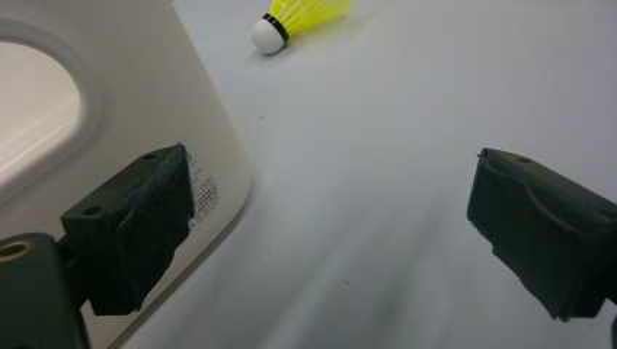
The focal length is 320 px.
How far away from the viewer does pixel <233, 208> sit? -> ~15.1cm
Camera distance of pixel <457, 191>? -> ~14.1cm
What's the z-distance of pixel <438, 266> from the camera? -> ~12.2cm
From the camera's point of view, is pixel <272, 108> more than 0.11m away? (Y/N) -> Y
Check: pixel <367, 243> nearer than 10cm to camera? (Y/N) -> N
